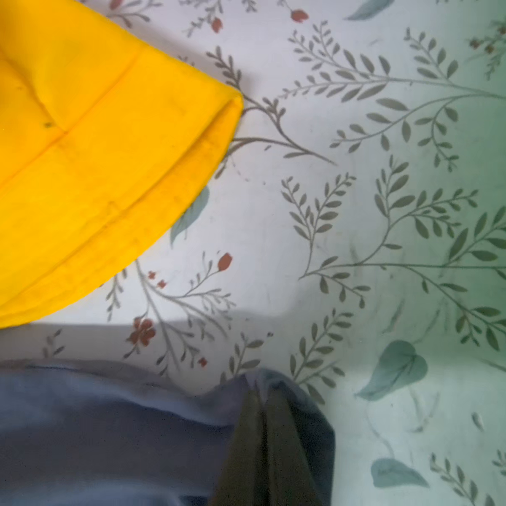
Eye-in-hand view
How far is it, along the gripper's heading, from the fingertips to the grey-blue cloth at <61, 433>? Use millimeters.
22
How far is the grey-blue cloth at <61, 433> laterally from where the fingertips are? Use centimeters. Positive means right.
-9.9
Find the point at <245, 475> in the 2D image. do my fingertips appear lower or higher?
higher
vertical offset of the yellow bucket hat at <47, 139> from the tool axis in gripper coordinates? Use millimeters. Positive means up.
71
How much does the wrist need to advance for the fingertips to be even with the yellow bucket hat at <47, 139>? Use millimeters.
78
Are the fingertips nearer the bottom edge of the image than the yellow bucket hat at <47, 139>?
yes
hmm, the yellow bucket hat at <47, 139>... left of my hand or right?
left
